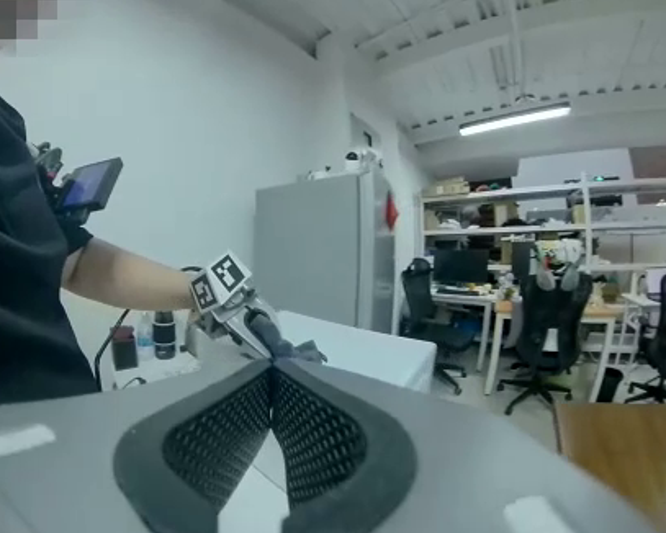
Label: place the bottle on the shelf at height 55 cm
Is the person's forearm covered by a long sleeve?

No, it's bare.

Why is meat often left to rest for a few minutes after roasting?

Resting lets the juices settle back into the meat so it stays moist when cut.

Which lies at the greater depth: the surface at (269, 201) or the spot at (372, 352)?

surface at (269, 201)

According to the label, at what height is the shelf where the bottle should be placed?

55 cm

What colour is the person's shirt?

The person's shirt is black.

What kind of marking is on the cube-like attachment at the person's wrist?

It has black and white square marker patterns, like a simple barcode grid.

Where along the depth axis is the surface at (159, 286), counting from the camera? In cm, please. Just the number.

36.3

